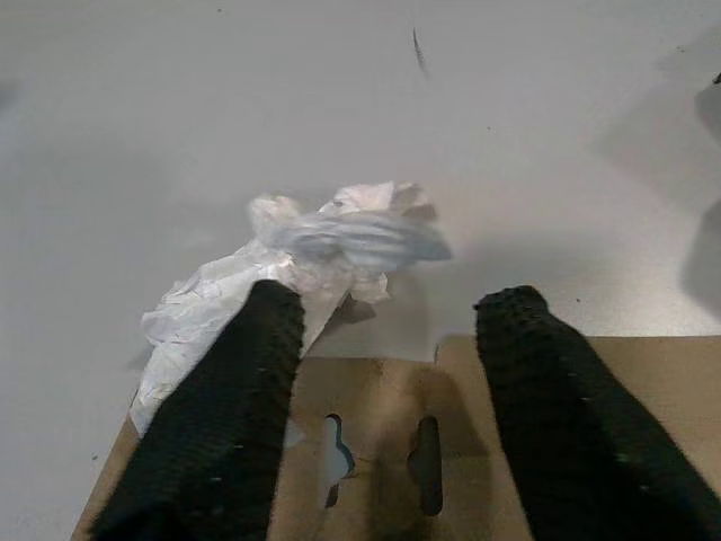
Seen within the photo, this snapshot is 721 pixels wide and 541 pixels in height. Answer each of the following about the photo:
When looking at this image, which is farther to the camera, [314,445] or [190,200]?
[190,200]

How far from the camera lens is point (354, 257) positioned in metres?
0.123

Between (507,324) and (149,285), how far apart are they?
102 mm

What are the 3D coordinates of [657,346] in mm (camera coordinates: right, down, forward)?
(75, 20, 114)

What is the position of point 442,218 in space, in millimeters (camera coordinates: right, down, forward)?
(25, -14, 139)

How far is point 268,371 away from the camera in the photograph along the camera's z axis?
0.227 feet

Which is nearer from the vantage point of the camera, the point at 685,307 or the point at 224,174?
the point at 685,307

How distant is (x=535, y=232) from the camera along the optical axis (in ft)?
0.444

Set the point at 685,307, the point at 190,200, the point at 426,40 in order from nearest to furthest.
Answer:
the point at 685,307, the point at 190,200, the point at 426,40

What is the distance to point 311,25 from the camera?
0.671ft

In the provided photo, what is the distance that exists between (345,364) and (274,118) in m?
0.101

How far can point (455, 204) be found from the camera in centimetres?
14.2

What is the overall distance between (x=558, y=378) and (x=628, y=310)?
6.6 cm

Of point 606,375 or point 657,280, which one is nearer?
point 606,375

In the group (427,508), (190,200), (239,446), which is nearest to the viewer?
(239,446)

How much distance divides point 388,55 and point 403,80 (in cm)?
1.8

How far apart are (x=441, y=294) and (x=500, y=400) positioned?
1.61 inches

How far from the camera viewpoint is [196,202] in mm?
151

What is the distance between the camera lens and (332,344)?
0.118 meters

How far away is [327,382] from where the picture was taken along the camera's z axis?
0.379 feet

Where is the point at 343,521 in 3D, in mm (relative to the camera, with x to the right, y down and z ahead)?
(-4, 55, 98)

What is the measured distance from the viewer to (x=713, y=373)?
0.108 m

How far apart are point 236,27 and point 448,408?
190 millimetres
